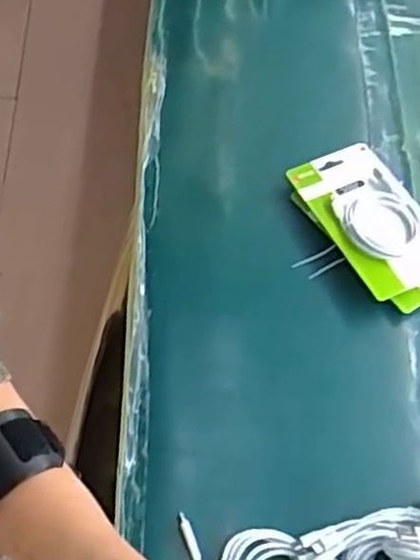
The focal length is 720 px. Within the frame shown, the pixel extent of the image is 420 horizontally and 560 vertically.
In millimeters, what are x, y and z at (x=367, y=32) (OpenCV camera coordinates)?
(194, -306, 911)

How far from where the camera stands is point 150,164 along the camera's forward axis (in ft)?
2.55

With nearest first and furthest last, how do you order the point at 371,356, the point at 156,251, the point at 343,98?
the point at 371,356 < the point at 156,251 < the point at 343,98

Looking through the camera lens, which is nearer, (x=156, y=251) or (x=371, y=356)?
(x=371, y=356)

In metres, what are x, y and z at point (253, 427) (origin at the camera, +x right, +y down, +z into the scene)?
(0.039, 0.135, 0.665)

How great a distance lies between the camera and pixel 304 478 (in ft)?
2.08

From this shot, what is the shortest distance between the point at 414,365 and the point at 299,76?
378mm

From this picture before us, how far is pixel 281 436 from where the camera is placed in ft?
2.16

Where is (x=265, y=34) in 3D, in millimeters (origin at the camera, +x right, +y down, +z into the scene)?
(71, -315, 937)

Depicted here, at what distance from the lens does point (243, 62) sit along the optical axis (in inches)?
35.26

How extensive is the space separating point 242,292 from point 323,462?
0.625ft

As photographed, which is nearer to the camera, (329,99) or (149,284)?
(149,284)

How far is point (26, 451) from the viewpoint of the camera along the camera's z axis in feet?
1.07

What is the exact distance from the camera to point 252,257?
758 millimetres

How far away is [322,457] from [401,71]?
0.49 m

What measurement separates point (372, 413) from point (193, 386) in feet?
0.55

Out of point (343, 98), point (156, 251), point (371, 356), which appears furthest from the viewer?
point (343, 98)

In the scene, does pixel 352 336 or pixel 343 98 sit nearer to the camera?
pixel 352 336

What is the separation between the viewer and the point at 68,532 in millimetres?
314

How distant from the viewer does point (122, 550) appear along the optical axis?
1.032ft

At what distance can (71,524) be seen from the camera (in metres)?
0.32

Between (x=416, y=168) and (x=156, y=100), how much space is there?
1.001ft

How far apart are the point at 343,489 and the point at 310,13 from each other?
24.24 inches
